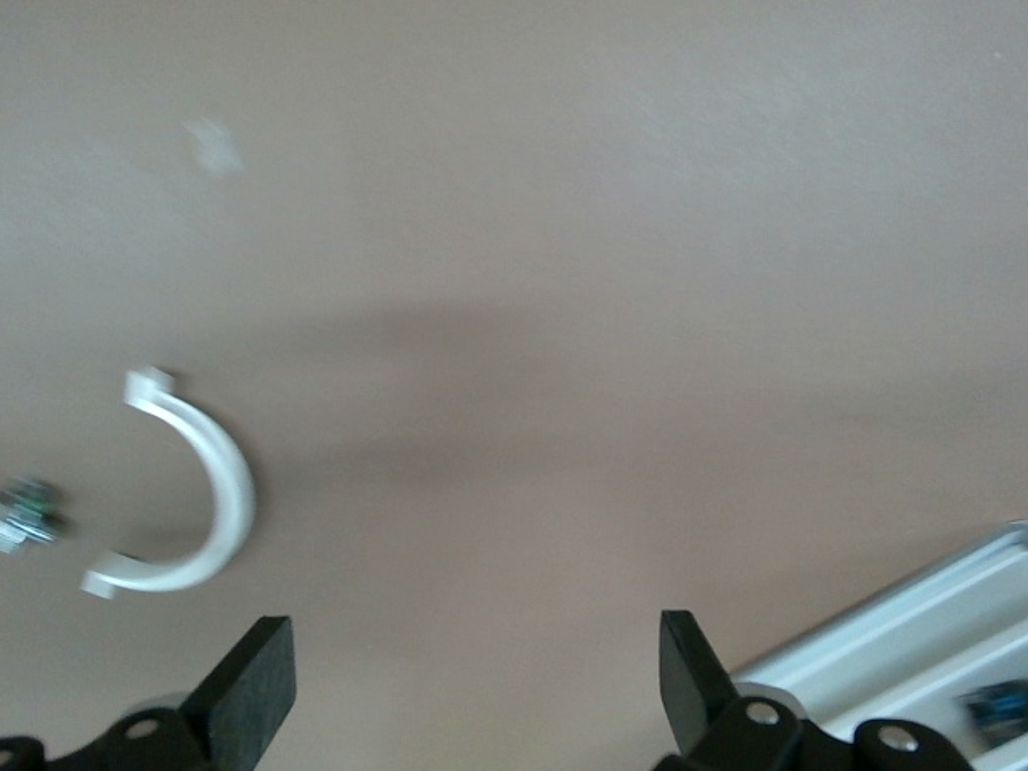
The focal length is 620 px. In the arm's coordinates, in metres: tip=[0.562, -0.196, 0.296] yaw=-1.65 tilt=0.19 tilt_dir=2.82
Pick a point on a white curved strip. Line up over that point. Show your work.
White curved strip: pixel (148, 389)
Where the gripper would land: (523, 365)
Offset right in the image ~ -0.276 m
Offset up in the image ~ -0.011 m
Image right, in the arm's axes = (cos(yaw), sin(yaw)) = (cos(-1.65), sin(-1.65)) = (-0.079, -0.997)
Image up, in the arm's axes = (-sin(yaw), cos(yaw)) = (0.997, -0.079)
Move = offset right * image right + offset up * image up = -0.276 * (-0.079, -0.997) + (-0.011) * (0.997, -0.079) = (0.011, 0.276) m
New position = tip + move = (0.562, -0.196) + (0.011, 0.276) = (0.573, 0.080) m
Distance to move = sqrt(0.011**2 + 0.276**2) = 0.276 m
Lined up before moving (within 0.02 m)? 0.276 >= 0.02, so no
